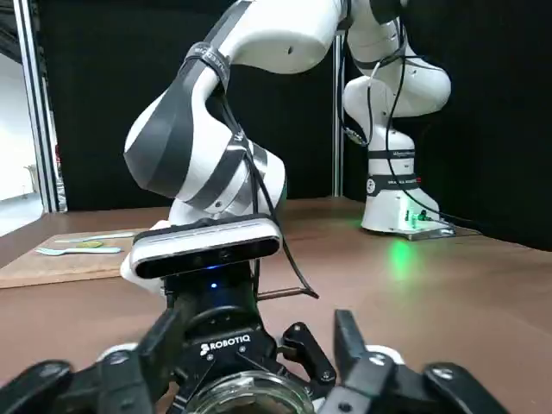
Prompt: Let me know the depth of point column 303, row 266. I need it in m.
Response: 0.606 meters

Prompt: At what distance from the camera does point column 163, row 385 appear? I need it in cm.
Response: 12.2 centimeters

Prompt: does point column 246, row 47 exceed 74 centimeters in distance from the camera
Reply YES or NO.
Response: NO

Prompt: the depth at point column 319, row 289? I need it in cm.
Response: 50.7 centimeters

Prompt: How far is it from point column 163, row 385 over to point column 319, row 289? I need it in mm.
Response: 403 millimeters

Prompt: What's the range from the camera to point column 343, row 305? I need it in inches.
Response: 17.7 inches

